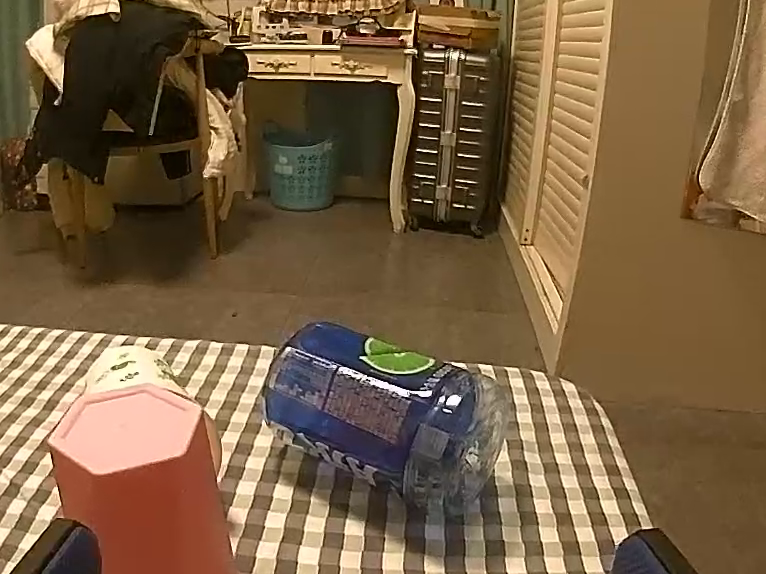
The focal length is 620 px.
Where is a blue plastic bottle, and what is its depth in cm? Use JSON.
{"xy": [418, 425], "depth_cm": 26.3}
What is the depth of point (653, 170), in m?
1.076
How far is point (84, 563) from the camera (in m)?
0.090
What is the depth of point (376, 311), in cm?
171.5
